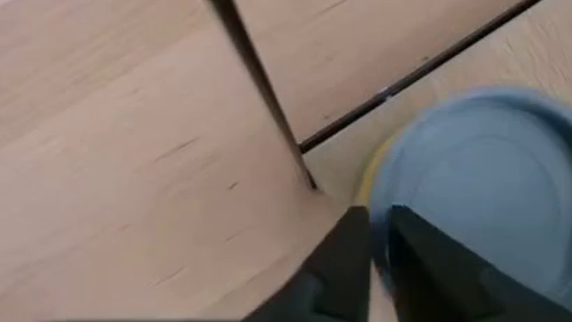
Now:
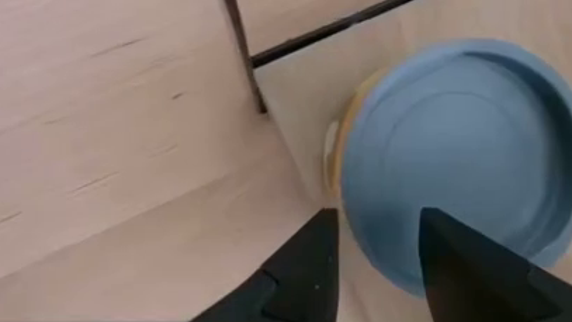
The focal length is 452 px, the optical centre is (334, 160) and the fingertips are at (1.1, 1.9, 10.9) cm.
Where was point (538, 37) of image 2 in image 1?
[570, 75]
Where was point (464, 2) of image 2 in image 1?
[490, 57]
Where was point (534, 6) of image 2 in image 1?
[560, 49]
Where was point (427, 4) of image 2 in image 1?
[456, 67]
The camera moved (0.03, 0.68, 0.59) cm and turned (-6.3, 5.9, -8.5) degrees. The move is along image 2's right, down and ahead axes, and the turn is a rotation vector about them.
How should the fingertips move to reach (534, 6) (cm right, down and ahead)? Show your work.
Match in image 1: (560, 49)
Lens distortion: small
With the camera's turn undone = (560, 49) rotated by (6.3, -5.9, 8.5) degrees = (527, 33)
Parallax in y = 33 - 6 = 27 px
Pixels from centre = 33 - 160 = -127 px
Depth = (focal length * move down - pixels from centre * move ahead) / parallax = (452 * 0.68 - (-127) * 0.59) / 27 = (307.36 - (-74.93)) / 27 = 382.29 / 27 = 14.2 cm
Right of the camera = (x - centre x) * depth / focal length = (534 - 334) * 14.2 / 452 = 6.3 cm
Down from the camera = (y - centre y) * depth / focal length = (6 - 160) * 14.2 / 452 = -4.8 cm
Offset = (right, down, depth) - fingertips = (6.3, -4.8, 14.2) - (1.1, 1.9, 10.9) = (5.2, -6.7, 3.3) cm
Between the fingers? no
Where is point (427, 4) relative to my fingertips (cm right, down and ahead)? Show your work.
Match in image 1: (456, 67)
Lens distortion: small
With the camera's turn undone = (456, 67) rotated by (6.3, -5.9, 8.5) degrees = (426, 33)
Parallax in y = 33 - 4 = 29 px
Pixels from centre = 33 - 160 = -127 px
Depth = (focal length * move down - pixels from centre * move ahead) / parallax = (452 * 0.68 - (-127) * 0.59) / 29 = (307.36 - (-74.93)) / 29 = 382.29 / 29 = 13.2 cm
Right of the camera = (x - centre x) * depth / focal length = (427 - 334) * 13.2 / 452 = 2.7 cm
Down from the camera = (y - centre y) * depth / focal length = (4 - 160) * 13.2 / 452 = -4.6 cm
Offset = (right, down, depth) - fingertips = (2.7, -4.6, 13.2) - (1.1, 1.9, 10.9) = (1.6, -6.5, 2.3) cm
Between the fingers? no
